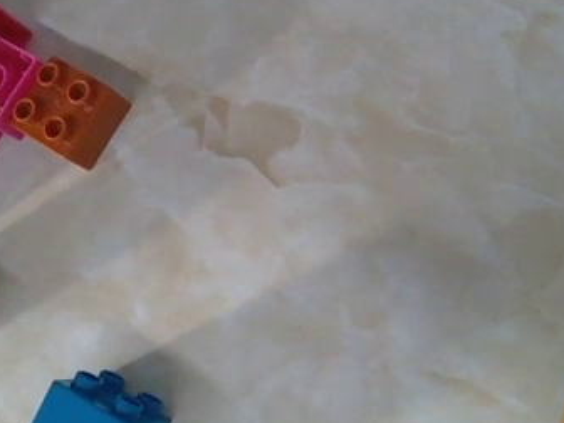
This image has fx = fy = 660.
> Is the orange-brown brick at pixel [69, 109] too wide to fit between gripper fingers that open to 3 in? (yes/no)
No
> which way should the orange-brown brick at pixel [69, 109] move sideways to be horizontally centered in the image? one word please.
Right
